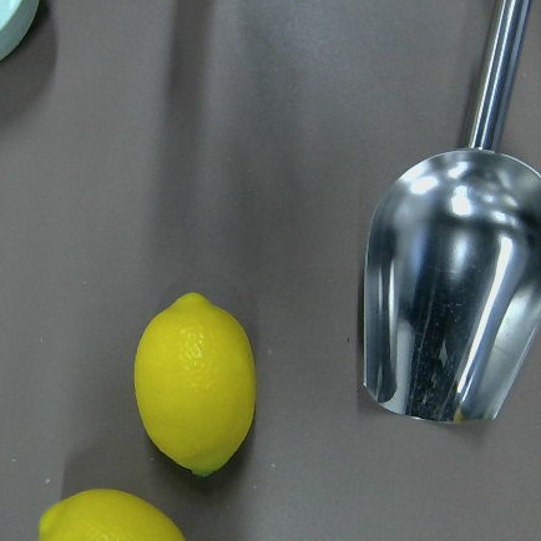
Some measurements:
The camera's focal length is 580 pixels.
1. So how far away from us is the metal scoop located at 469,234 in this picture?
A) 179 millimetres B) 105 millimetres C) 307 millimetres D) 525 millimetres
C)
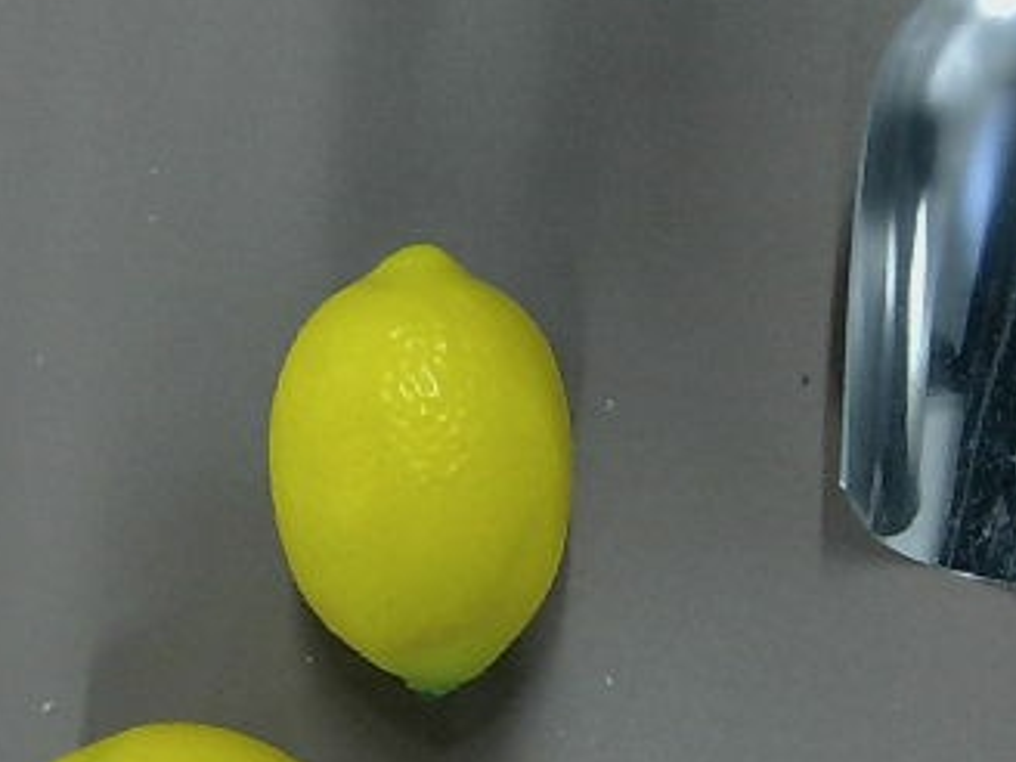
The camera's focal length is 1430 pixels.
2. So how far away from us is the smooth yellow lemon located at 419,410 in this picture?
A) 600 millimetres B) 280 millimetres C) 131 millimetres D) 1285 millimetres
B)
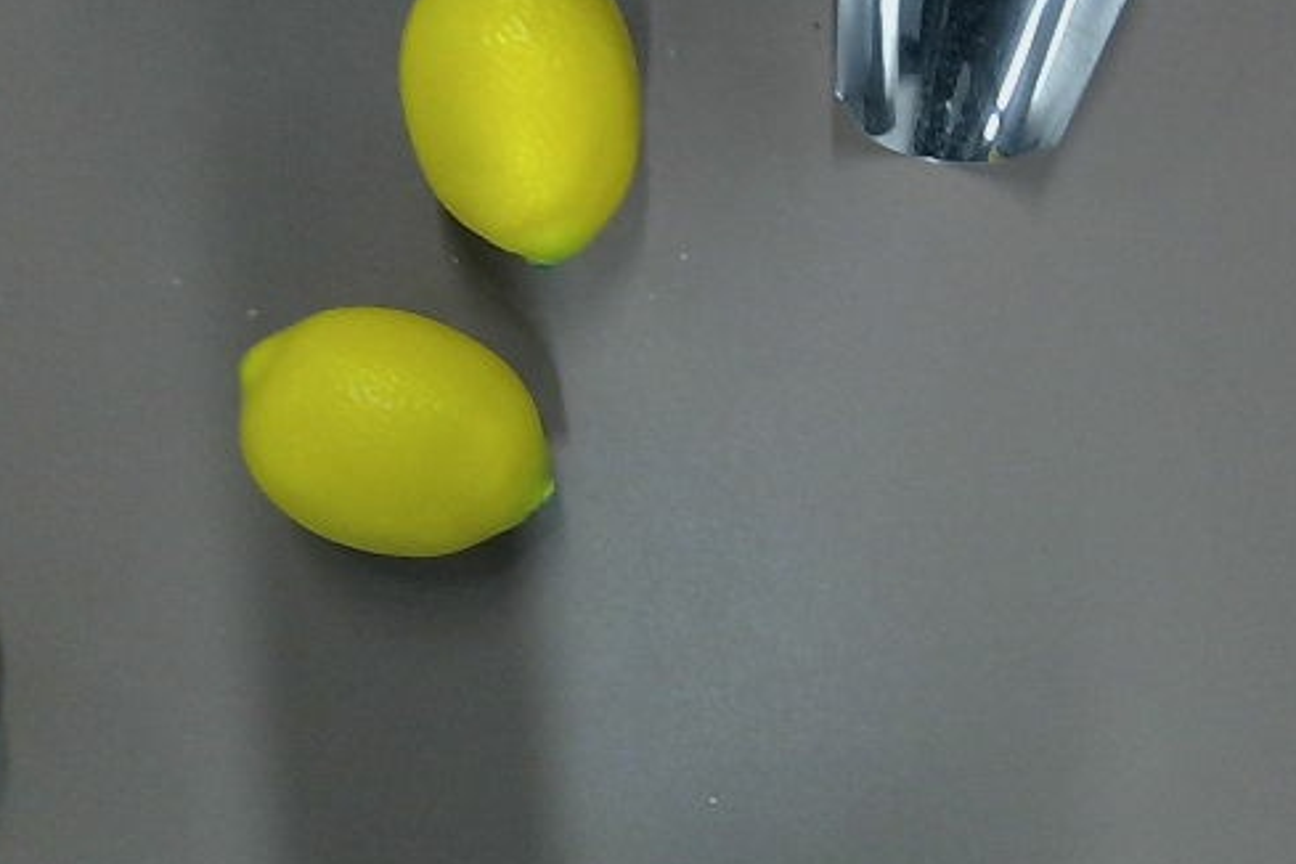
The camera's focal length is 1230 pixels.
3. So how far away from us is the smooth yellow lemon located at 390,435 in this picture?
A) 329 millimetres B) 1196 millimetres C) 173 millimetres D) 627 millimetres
A)
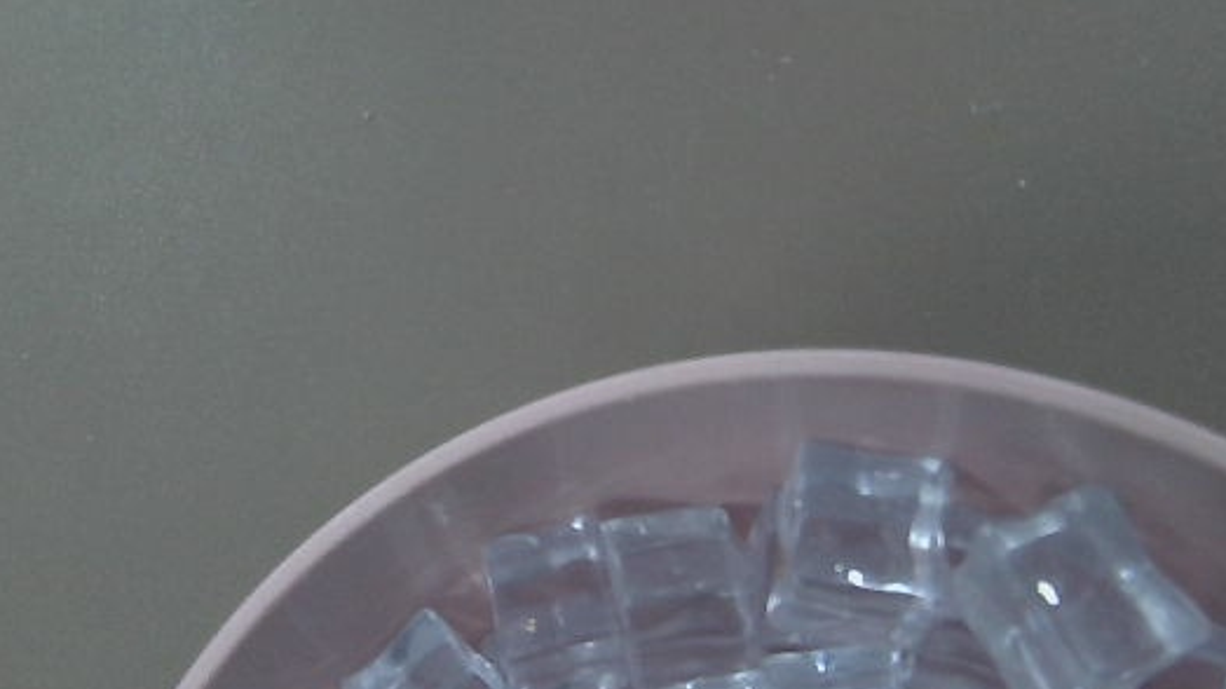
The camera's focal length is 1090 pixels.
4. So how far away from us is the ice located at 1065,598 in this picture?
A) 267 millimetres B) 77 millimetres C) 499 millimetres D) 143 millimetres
D)
